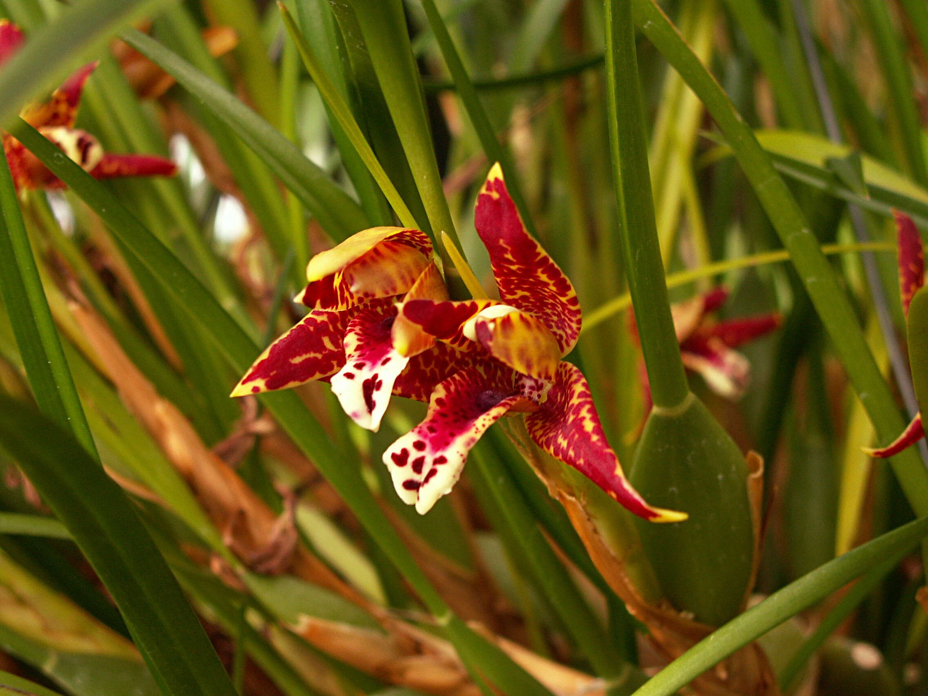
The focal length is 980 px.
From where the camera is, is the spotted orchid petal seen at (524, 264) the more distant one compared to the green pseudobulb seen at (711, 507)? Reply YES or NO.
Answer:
NO
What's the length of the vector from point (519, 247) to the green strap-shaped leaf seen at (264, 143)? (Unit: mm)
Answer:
42 mm
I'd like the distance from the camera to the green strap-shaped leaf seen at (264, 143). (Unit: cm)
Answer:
13 cm
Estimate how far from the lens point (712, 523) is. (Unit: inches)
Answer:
6 in
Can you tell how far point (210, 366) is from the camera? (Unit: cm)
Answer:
21 cm
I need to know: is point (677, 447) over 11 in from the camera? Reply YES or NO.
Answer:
NO
